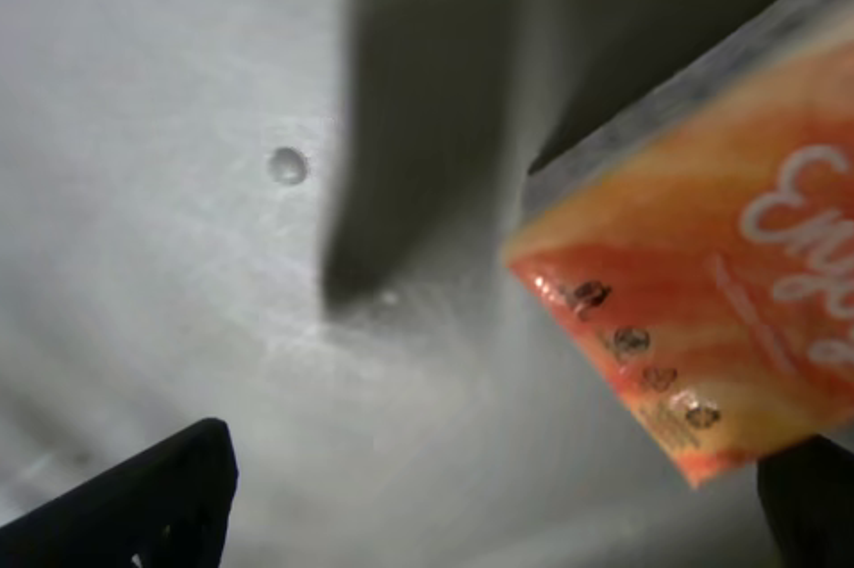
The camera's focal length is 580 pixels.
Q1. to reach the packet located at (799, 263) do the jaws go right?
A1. Yes

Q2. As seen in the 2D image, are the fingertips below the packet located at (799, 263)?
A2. Yes

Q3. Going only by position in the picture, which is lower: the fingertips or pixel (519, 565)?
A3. Pixel (519, 565)

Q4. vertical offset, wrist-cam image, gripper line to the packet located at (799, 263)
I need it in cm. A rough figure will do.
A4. Up by 4 cm

